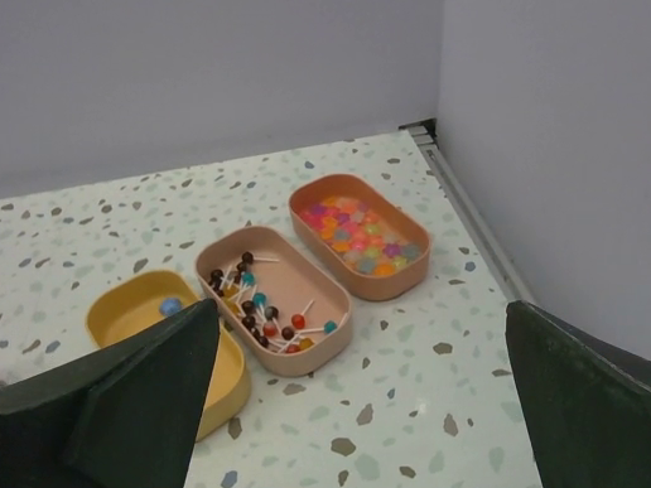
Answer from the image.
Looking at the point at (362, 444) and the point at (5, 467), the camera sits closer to the point at (5, 467).
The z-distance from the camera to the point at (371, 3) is 675 millimetres.
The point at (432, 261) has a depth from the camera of 565 millimetres.
